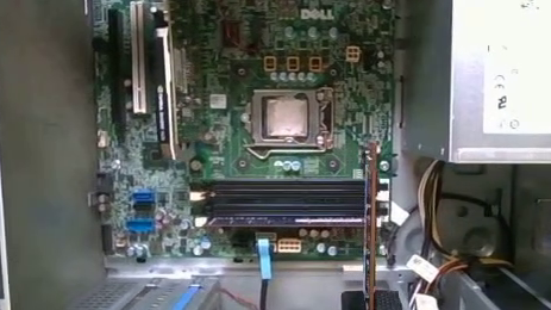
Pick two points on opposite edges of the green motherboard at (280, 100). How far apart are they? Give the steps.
Actual span ≈ 24.4 cm
Opposite edges: (96, 100), (393, 100)
Apparent span = 393 − 96 = 297 px
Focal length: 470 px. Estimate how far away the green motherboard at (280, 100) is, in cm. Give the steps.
Distance from the camera = focal length × actual span ÷ apparent span = 470 × 24.4 ÷ 297 = 38.6 cm
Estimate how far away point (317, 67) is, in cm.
38.1
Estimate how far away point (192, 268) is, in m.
0.411
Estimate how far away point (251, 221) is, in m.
0.380
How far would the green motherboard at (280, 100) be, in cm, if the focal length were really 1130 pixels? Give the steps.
Distance from the camera = focal length × actual span ÷ apparent span = 1130 × 24.4 ÷ 297 = 92.8 cm
